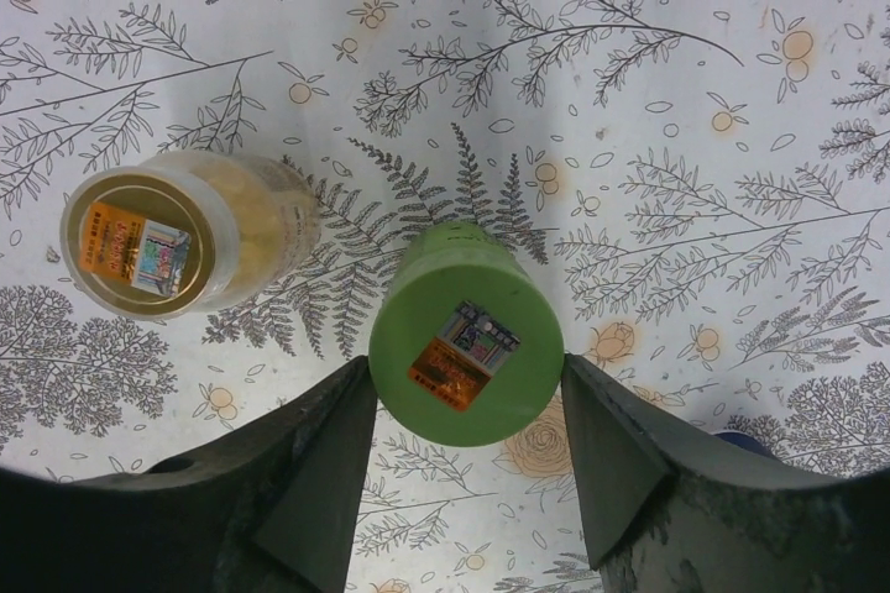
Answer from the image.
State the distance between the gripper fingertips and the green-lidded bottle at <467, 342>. Around 1.9 centimeters
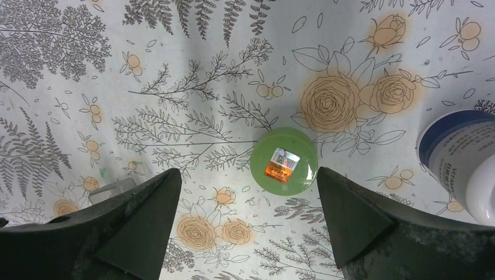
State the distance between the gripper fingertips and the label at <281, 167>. Around 4.1 centimeters
